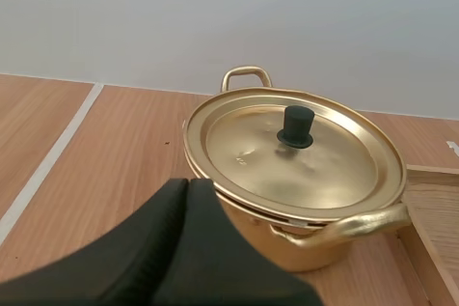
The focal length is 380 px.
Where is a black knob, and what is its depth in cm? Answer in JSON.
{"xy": [295, 135], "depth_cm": 28.0}
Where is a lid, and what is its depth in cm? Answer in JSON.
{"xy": [288, 154], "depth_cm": 27.2}
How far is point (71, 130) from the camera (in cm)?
39.7
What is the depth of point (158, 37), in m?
0.460
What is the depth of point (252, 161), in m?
0.267
